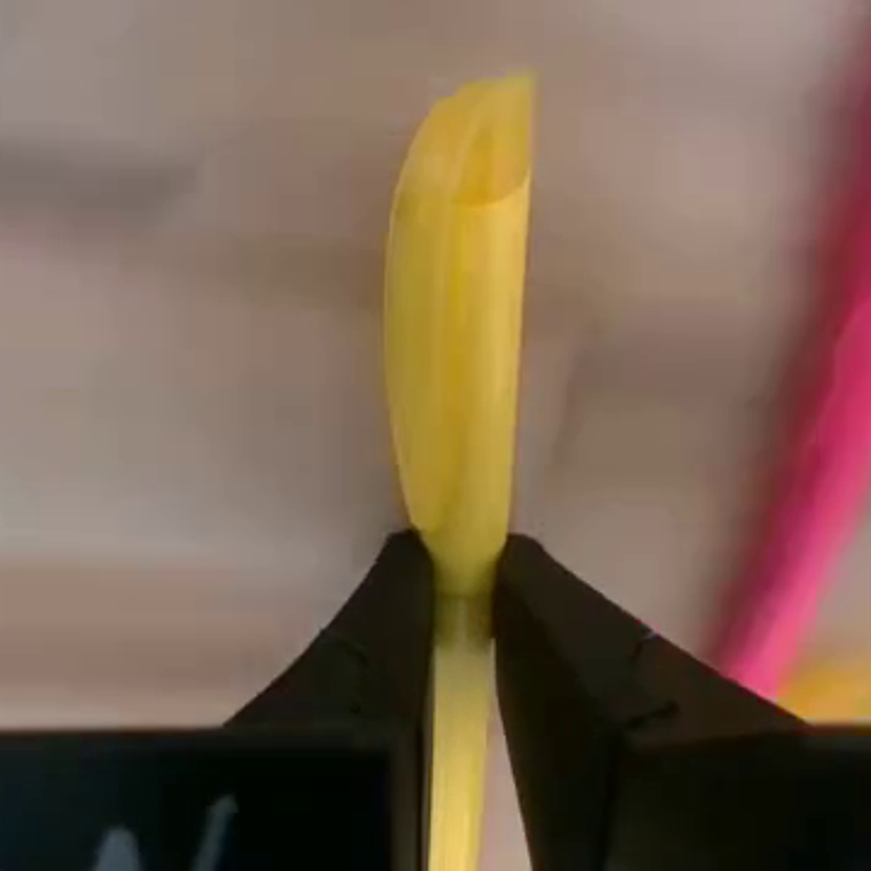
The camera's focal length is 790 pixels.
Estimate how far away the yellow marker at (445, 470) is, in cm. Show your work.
Actual size ≈ 1.5 cm
Edges: (397, 468), (513, 474)
Size in pixels = √((513 − 397)² + (474 − 468)²) = 116 px
Distance from the camera = focal length × actual size ÷ size in pixels = 790 × 1.5 ÷ 116 = 10.2 cm
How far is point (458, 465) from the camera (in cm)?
10.0
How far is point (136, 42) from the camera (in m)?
0.087
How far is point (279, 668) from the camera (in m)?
0.118
